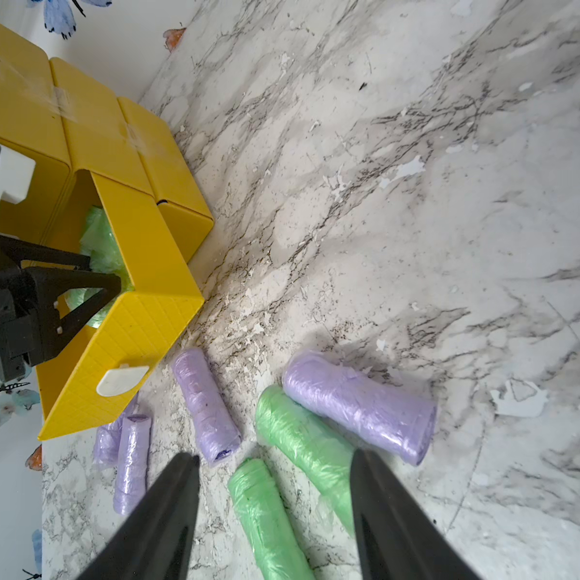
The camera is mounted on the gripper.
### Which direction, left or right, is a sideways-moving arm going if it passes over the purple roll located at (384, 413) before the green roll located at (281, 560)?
left

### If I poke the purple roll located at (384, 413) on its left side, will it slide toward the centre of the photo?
no

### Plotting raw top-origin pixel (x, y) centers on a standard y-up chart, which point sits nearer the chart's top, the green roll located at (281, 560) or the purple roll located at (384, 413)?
the green roll

